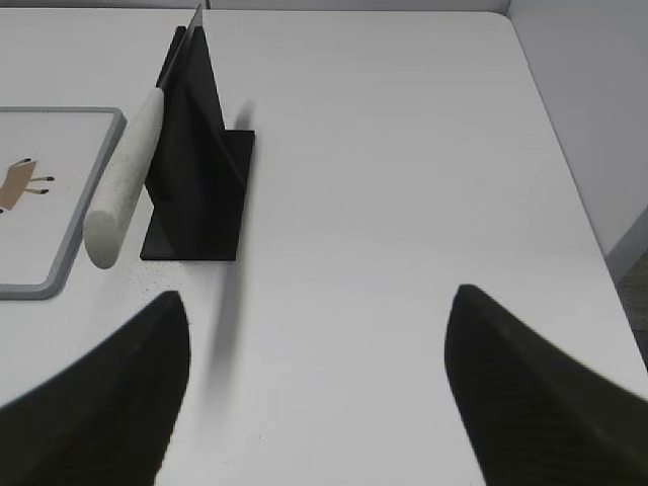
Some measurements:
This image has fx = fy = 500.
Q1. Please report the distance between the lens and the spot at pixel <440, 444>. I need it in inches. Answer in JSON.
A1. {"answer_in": 13.0}

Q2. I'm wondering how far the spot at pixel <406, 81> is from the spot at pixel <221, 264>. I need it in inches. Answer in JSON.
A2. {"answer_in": 12.0}

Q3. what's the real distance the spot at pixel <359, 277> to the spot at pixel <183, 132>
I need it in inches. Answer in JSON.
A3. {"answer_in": 7.0}

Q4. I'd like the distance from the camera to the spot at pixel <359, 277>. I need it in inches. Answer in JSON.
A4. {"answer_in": 16.1}

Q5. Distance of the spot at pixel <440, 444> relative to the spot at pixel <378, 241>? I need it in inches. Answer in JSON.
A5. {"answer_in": 6.6}

